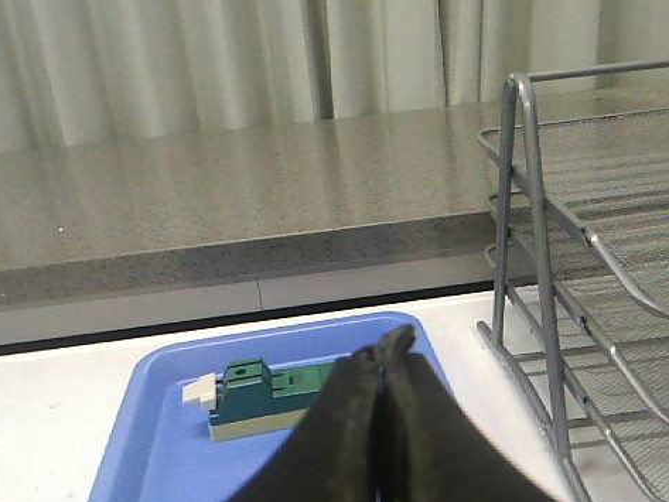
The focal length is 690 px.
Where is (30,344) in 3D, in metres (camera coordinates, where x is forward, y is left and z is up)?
(0.768, 0.322, -0.099)

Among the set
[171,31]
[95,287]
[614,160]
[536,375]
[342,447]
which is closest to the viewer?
[342,447]

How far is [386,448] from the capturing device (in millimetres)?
104

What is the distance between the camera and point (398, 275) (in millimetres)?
753

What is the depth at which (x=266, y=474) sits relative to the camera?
3.17 inches

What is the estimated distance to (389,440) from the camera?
104 millimetres

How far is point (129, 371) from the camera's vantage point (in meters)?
0.689

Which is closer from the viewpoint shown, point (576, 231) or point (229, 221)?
point (576, 231)

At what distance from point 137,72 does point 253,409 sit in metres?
0.846

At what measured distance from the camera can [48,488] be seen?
1.779 feet

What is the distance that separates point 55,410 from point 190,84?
0.775 m

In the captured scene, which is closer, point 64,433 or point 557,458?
point 557,458

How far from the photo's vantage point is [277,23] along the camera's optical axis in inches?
48.05

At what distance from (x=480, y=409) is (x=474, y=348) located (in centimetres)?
9.5

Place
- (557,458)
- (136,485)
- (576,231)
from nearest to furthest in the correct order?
(576,231) → (557,458) → (136,485)

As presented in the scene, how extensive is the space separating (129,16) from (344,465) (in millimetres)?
1228

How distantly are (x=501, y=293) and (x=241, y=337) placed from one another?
0.245 meters

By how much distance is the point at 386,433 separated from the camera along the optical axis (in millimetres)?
105

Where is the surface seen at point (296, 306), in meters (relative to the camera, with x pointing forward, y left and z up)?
(0.763, 0.041, -0.060)

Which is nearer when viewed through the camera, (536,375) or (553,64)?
(536,375)

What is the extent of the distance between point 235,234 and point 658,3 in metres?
0.962

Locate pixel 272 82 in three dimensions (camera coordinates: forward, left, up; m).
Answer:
(1.272, 0.113, 0.307)

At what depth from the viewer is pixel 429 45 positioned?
122.9 cm
